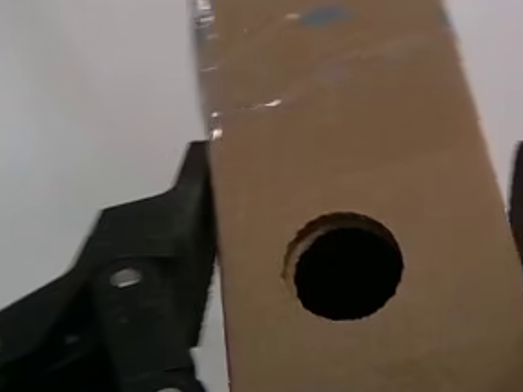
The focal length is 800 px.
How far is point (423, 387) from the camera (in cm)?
12.4
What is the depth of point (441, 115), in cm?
14.7
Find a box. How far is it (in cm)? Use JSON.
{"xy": [358, 205], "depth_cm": 13.9}
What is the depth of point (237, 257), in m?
0.135
